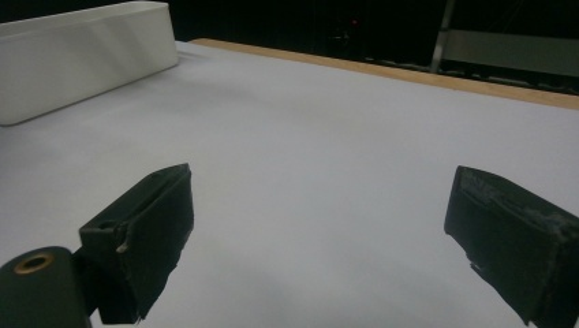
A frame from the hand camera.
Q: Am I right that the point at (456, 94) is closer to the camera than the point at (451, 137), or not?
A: Nope.
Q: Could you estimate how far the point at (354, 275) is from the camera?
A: 18 cm.
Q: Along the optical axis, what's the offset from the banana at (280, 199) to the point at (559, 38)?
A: Banana not found.
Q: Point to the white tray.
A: (82, 58)
